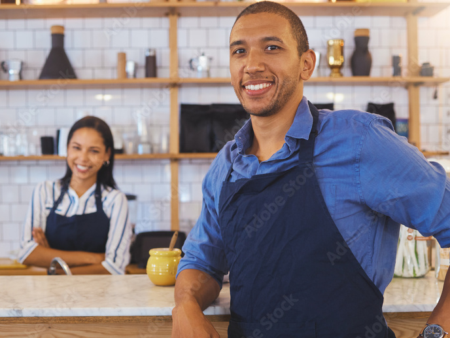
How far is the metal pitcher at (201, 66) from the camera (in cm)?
393.2
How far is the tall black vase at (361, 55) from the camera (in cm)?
395.3
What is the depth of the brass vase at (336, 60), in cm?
390.8
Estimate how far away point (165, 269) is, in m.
1.760
